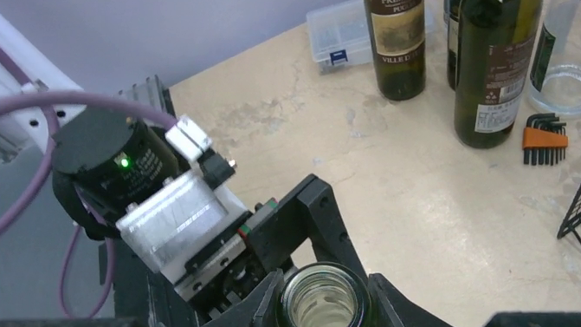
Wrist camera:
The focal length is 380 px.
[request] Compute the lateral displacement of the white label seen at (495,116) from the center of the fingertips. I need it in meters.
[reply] 0.194m to the right.
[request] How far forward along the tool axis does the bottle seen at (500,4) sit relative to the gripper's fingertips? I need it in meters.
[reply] 0.272m.
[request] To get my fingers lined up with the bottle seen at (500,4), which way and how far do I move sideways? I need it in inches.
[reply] 6.2in to the right.
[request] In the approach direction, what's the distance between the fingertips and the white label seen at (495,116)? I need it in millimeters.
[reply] 289mm.
